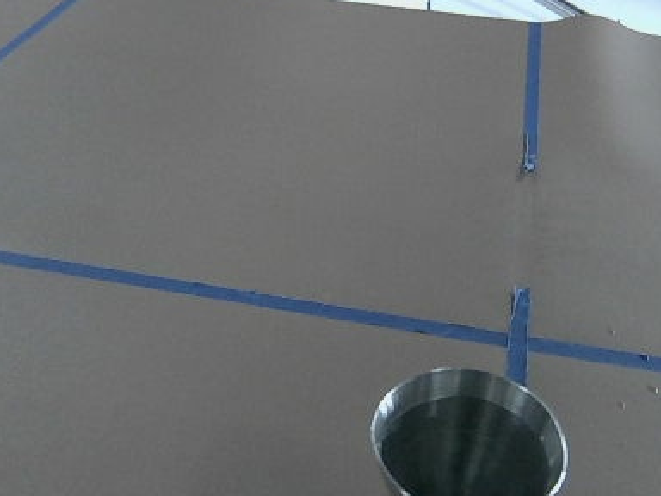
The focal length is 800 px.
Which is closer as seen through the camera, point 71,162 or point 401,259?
point 401,259

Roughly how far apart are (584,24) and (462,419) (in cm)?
56.0

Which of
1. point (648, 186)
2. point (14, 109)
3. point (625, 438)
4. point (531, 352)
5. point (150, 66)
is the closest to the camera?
point (625, 438)

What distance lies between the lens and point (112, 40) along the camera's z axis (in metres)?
0.650

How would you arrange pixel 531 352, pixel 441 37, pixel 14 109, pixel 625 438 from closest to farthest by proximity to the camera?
pixel 625 438 → pixel 531 352 → pixel 14 109 → pixel 441 37

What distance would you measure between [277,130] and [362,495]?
29.3cm

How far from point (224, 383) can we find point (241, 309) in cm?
5.0

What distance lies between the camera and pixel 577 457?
1.094ft

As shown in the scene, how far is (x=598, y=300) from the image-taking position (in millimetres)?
412

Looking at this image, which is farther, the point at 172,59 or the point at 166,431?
the point at 172,59

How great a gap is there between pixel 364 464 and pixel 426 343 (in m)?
0.078

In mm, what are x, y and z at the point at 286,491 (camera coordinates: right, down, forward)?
(-17, 97, 318)

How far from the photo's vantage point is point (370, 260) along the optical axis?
43.5cm

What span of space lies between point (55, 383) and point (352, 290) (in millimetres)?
150

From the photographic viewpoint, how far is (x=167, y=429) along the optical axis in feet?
1.124

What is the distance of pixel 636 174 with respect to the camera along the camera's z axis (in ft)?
1.668

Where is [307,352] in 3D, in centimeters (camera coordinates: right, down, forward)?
(-1.1, 5.0, 38.0)

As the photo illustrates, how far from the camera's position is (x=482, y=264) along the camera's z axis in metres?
0.435

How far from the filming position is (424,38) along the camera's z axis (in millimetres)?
666

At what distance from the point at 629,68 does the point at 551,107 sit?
0.101 meters

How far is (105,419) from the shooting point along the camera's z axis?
13.65 inches

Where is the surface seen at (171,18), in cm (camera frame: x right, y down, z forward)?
(-13.5, -19.4, 68.6)

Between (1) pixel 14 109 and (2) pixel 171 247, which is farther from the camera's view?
(1) pixel 14 109
